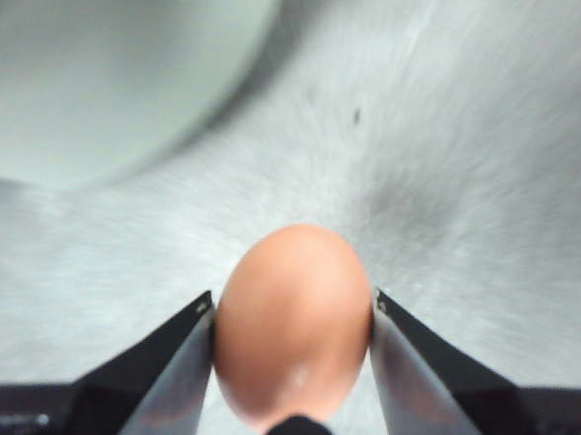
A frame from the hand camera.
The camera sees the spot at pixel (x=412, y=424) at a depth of 10 centimetres.
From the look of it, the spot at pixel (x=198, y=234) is 22 centimetres from the camera.
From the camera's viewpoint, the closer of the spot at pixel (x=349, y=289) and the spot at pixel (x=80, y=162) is the spot at pixel (x=349, y=289).
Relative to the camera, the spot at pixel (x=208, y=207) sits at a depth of 22 centimetres.
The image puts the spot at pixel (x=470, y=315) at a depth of 20 centimetres.
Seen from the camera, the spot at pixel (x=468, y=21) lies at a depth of 20 centimetres.
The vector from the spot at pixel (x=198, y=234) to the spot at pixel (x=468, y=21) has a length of 16 centimetres.
